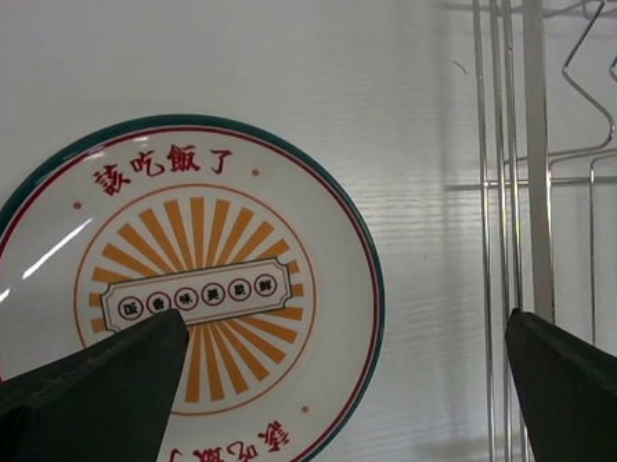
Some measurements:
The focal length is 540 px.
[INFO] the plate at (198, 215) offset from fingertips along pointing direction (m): 0.12
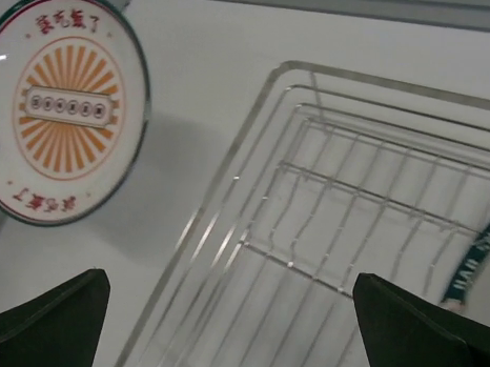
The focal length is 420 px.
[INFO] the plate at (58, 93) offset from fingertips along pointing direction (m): 0.24
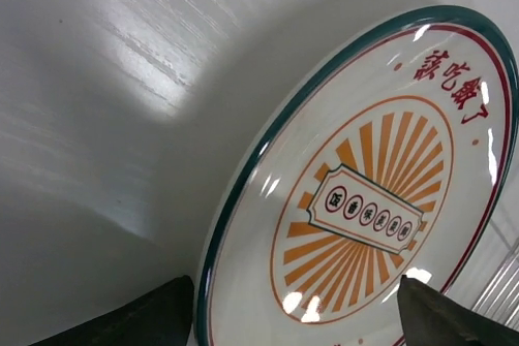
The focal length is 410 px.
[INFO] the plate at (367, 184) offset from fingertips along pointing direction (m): 0.05
